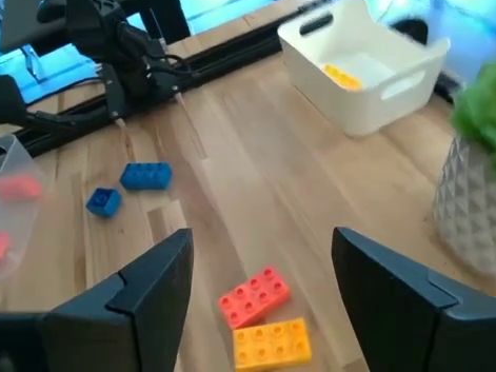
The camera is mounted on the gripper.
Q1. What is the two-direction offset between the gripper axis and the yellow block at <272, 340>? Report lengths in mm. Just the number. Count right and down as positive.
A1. 22, 172

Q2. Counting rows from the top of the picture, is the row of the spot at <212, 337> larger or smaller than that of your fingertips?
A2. larger

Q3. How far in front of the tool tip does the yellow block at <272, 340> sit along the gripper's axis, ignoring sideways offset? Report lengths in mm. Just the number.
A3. 129

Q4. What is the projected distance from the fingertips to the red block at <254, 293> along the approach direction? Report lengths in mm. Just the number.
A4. 168

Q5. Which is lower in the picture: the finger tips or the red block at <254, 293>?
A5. the red block at <254, 293>

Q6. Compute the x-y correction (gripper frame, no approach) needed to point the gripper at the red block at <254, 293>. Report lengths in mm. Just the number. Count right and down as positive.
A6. 9, 154

